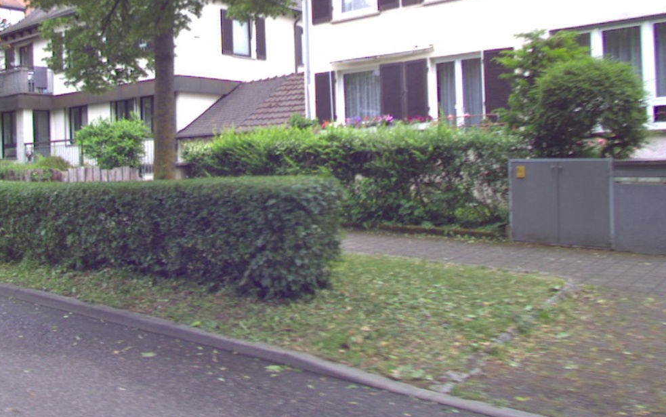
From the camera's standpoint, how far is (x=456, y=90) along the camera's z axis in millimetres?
16270

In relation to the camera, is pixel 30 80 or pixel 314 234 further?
pixel 30 80

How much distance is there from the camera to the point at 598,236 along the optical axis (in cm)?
913

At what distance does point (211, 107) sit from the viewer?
869 inches

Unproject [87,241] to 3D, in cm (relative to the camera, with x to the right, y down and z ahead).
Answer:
(-273, 37, 727)

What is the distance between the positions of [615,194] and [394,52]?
27.2 feet

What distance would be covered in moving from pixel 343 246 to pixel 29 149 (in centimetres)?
2156

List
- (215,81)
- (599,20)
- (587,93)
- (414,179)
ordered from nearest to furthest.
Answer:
1. (587,93)
2. (414,179)
3. (599,20)
4. (215,81)

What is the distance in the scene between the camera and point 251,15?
9680mm

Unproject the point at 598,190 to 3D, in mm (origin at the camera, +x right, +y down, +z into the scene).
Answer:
(3293, -241, 9105)

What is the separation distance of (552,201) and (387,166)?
8.23ft

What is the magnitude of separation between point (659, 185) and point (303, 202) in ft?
16.7

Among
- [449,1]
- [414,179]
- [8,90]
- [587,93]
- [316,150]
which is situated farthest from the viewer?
[8,90]

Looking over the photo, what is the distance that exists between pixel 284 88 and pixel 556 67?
12476 millimetres

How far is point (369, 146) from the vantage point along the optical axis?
11.1 meters

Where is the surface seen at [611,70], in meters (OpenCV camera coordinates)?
(3.46, -1.71, 9.00)

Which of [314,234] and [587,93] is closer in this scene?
[314,234]

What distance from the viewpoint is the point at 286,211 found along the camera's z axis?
18.8ft

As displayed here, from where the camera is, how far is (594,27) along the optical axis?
12.9 m

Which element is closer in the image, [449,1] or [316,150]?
[316,150]

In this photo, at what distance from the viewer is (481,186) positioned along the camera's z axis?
10.2 m

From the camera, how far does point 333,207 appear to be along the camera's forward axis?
6032mm

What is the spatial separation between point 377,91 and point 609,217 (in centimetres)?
916
